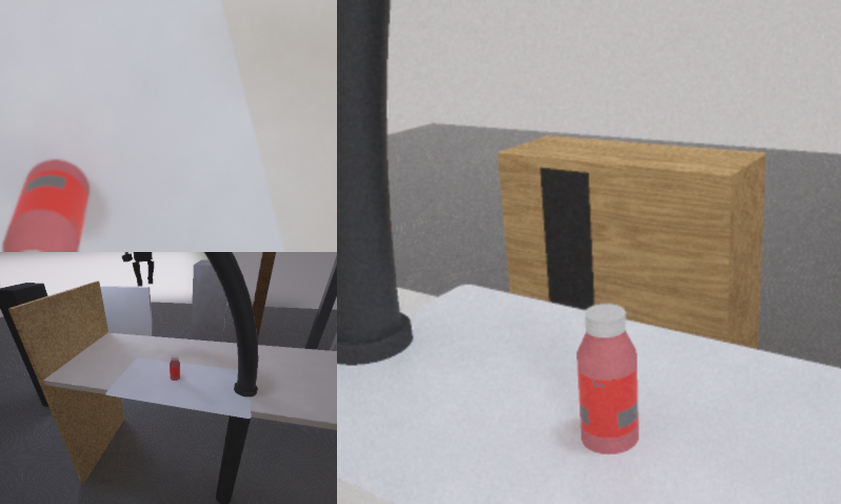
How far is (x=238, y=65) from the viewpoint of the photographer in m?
0.480

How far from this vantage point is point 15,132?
1.639 feet

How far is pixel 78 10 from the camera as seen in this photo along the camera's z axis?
46.3cm

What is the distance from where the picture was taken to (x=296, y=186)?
1.698 ft

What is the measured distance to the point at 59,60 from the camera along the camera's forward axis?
47.8cm

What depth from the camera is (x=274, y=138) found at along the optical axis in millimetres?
502
